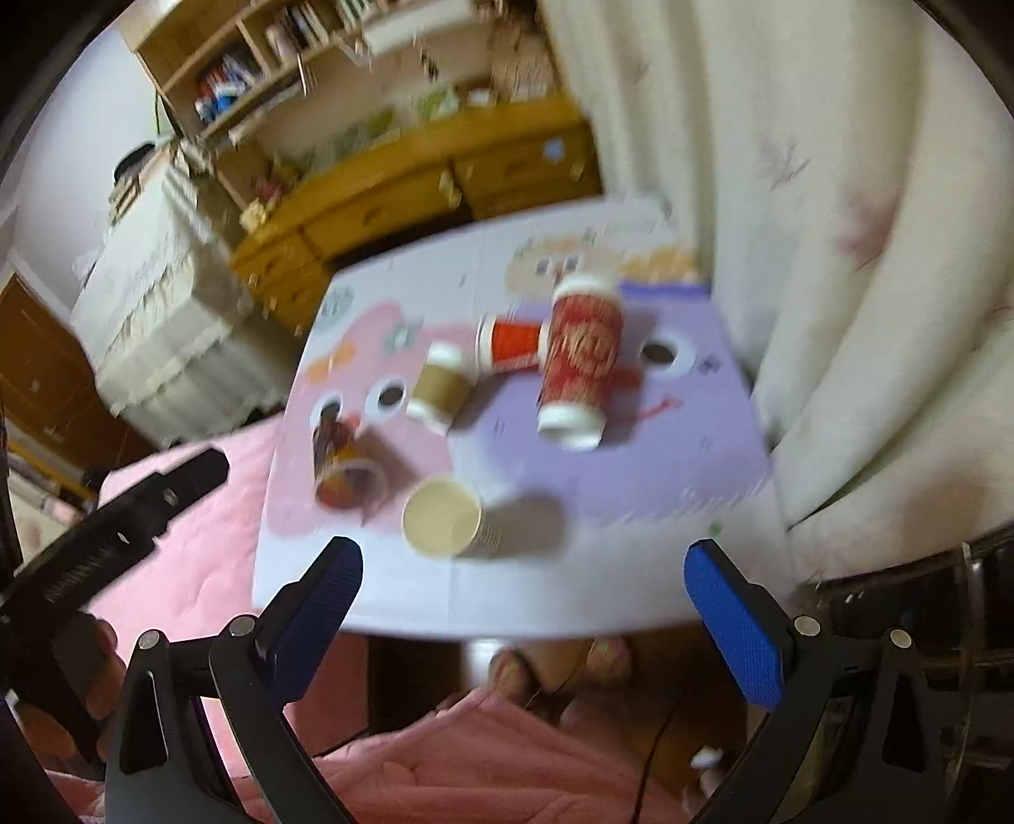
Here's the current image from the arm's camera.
How far should the jaws open to grab the tall red cup at <586, 324> in inches? Round it. Don't use digits. Answer: Three inches.
What's the depth of the tall red cup at <586, 324> in this frame in inches? Round it. Don't use digits. Answer: Fifteen inches.
